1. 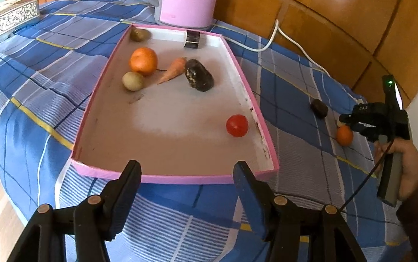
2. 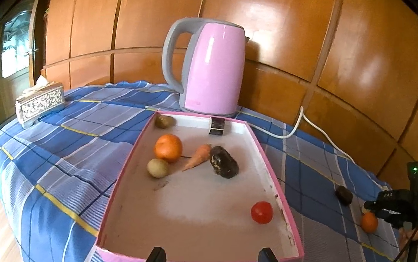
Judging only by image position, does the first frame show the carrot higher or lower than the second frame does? Higher.
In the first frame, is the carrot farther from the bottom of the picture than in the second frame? Yes.
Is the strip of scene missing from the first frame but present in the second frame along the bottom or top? Top.
